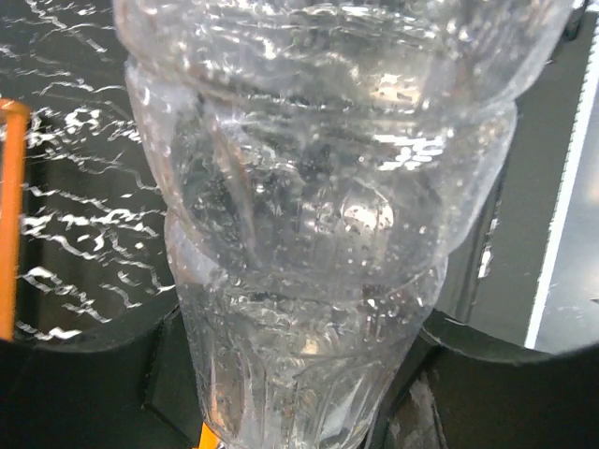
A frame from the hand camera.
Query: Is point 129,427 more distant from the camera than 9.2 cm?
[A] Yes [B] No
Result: B
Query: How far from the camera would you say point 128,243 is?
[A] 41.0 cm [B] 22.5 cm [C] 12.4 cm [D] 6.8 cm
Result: A
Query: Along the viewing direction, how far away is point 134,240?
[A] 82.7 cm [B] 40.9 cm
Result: B
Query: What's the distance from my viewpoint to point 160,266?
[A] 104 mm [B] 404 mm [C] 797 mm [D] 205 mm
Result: B
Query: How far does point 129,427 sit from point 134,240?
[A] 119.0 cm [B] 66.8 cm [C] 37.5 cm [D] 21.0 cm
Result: C
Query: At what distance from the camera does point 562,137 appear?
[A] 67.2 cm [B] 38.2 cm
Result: B
